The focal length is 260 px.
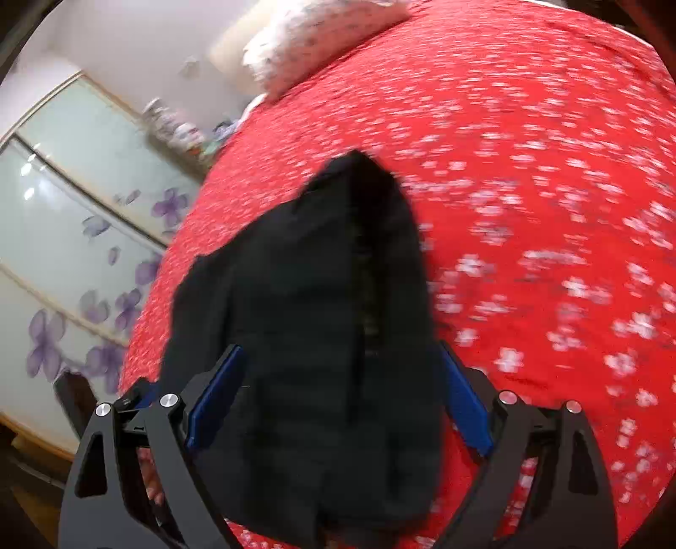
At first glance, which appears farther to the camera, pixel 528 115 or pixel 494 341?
pixel 528 115

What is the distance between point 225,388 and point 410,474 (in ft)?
0.272

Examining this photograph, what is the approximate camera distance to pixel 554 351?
77mm

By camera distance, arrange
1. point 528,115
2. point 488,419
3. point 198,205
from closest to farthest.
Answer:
point 488,419
point 528,115
point 198,205

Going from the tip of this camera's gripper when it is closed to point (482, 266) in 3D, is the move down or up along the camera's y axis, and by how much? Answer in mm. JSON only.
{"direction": "up", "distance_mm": 40}

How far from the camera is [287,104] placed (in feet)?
2.236

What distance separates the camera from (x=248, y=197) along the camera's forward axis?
1.319ft

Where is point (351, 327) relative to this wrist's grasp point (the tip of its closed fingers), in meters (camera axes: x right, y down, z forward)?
(0.005, -0.009, -0.002)

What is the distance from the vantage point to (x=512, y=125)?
139 millimetres

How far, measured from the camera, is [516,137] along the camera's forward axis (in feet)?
0.438

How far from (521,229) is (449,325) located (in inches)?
2.50

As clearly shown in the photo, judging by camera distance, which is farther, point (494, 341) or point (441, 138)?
point (441, 138)

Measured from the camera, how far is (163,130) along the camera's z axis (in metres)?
1.458

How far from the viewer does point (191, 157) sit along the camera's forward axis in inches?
68.09

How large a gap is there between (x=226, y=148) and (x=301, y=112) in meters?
0.671

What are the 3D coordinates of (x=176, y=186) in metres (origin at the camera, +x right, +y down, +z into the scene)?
(-1.337, -0.707, 1.750)

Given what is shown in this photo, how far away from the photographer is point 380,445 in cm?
9.2

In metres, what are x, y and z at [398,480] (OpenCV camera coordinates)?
(0.024, 0.085, 0.079)

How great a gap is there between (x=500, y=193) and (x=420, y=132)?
11.0 centimetres

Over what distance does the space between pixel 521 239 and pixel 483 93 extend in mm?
167

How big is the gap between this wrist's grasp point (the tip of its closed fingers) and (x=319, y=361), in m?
0.015

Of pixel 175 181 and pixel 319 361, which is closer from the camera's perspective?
pixel 319 361

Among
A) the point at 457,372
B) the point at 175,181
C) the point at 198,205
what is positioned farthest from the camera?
the point at 175,181

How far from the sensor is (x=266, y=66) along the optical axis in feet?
2.518

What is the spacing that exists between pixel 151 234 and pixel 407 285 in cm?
195.6

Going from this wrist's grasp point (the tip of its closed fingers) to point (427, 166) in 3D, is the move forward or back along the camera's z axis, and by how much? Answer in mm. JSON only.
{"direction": "forward", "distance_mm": 47}

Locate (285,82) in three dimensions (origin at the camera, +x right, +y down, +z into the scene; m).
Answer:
(-0.217, -0.757, 0.819)
